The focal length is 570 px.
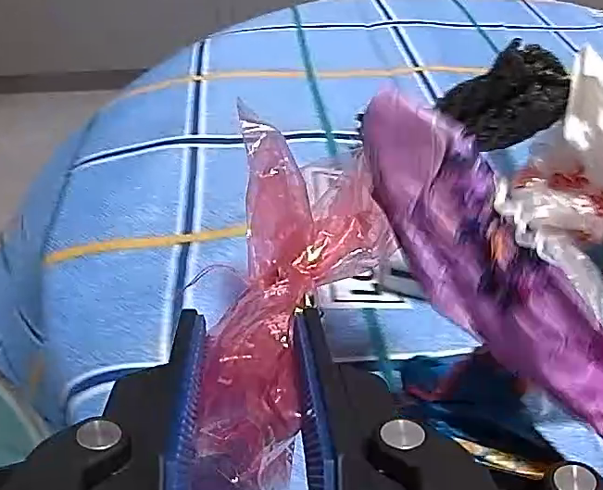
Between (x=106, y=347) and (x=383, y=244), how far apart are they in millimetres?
120

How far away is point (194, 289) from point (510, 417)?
13.5 centimetres

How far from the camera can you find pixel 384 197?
147 millimetres

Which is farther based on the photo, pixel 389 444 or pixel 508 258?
pixel 508 258

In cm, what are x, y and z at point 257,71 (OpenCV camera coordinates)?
(-2.9, -12.0, 38.5)

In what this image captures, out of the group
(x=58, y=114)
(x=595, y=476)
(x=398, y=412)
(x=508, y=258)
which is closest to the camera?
(x=595, y=476)

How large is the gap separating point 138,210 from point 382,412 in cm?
21.6

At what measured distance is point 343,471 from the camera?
0.08m

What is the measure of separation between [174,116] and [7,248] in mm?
206

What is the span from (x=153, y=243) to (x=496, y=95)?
0.551 feet

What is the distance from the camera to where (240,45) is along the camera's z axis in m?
0.41

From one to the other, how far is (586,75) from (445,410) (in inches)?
5.30

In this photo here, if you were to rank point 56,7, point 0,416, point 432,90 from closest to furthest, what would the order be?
point 0,416, point 432,90, point 56,7

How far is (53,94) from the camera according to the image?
5.434ft

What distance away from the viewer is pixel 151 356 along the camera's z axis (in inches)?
8.23

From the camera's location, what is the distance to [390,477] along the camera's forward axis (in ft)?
0.25

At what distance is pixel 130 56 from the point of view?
155.8 cm

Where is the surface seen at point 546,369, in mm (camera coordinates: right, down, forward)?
(63, 33, 135)

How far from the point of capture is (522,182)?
23.2 cm

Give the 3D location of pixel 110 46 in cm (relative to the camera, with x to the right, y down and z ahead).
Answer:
(-55.5, -57.7, 153.7)

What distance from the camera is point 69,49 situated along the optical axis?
60.88 inches

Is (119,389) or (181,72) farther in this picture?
(181,72)

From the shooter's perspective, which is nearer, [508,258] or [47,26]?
[508,258]
